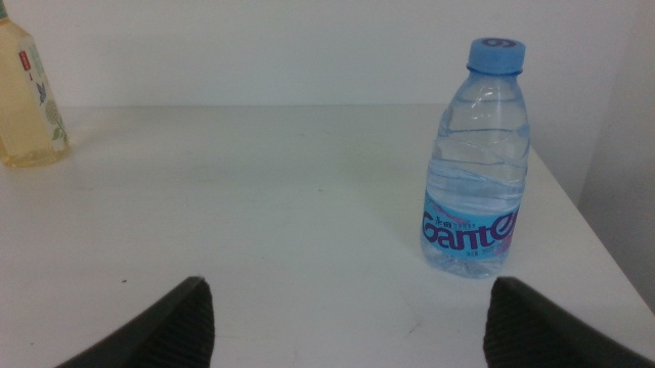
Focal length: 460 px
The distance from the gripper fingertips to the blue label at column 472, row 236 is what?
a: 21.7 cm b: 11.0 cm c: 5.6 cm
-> a
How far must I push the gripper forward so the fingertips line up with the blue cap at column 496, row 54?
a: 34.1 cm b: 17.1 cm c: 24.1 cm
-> b
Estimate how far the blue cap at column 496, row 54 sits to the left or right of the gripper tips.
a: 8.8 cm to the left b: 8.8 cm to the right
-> b
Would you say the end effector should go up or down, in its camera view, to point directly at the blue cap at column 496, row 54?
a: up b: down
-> a
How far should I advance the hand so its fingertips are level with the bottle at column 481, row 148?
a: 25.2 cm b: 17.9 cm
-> b
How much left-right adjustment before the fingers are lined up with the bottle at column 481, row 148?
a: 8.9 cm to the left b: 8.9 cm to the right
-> b
